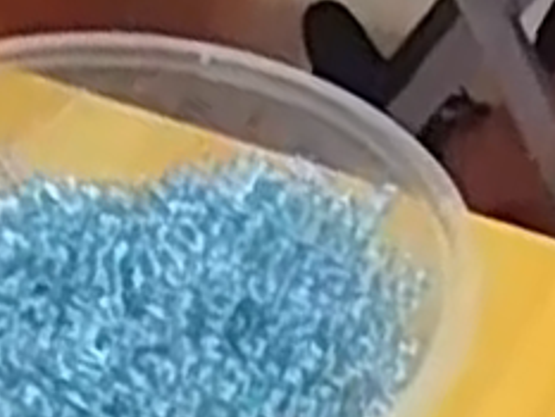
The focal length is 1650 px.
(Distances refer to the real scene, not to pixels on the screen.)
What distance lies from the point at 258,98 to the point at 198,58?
0.02 metres

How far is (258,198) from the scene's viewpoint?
0.42m

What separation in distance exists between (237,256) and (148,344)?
0.04 m

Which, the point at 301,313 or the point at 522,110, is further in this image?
the point at 522,110

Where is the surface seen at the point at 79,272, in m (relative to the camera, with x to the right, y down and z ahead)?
(-0.048, 0.016, 0.399)

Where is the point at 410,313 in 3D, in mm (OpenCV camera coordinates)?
(33, 26, 404)

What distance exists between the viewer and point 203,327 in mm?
391

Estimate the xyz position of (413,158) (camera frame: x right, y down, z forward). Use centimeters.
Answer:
(3.6, -1.3, 44.0)

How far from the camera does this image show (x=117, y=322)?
0.39 meters

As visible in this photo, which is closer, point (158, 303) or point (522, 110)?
point (158, 303)

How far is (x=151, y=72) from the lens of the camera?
470 millimetres

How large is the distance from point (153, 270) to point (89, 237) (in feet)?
0.06

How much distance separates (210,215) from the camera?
414 millimetres

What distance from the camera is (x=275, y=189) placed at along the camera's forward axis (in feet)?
1.38

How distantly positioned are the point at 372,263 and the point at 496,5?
0.61 meters

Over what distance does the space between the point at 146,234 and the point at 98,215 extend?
0.044ft

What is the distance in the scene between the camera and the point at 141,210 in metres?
0.41

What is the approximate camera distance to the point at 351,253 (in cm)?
41.5

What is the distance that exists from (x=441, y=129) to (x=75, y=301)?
868 mm

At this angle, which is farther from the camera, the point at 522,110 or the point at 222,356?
the point at 522,110

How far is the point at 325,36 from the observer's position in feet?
4.35
